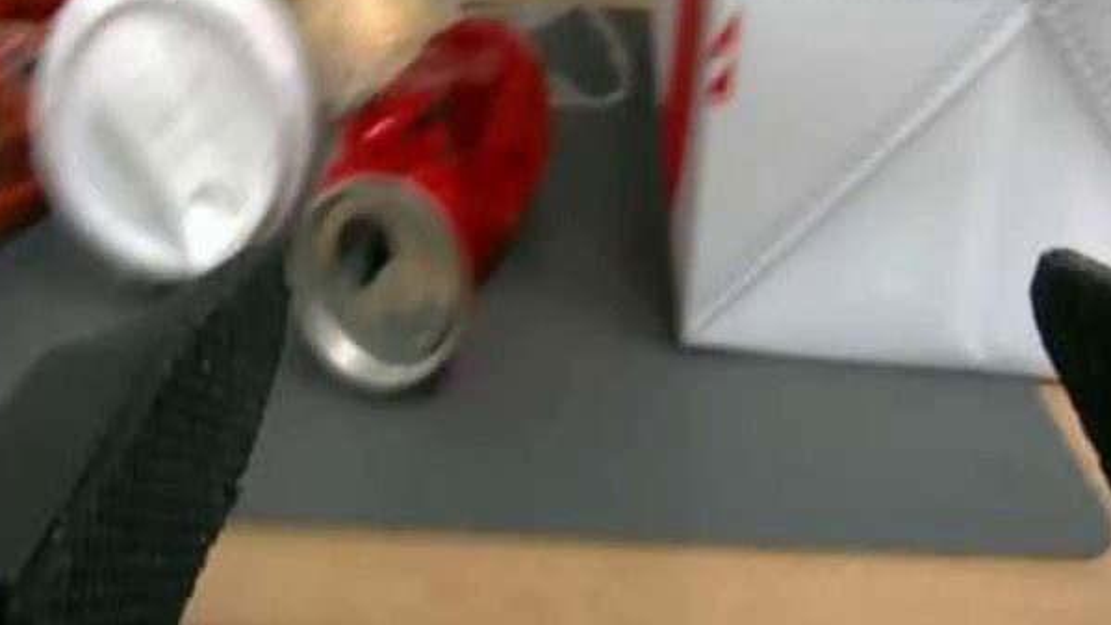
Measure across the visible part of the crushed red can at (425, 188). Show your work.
Real span ≈ 13.4 cm
Edge pixels: (333, 372), (507, 25)
Span in the image = √((507 - 333)² + (372 - 25)²) = 388 px
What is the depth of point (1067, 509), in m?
0.256
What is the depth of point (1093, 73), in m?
0.273
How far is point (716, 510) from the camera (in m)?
0.251
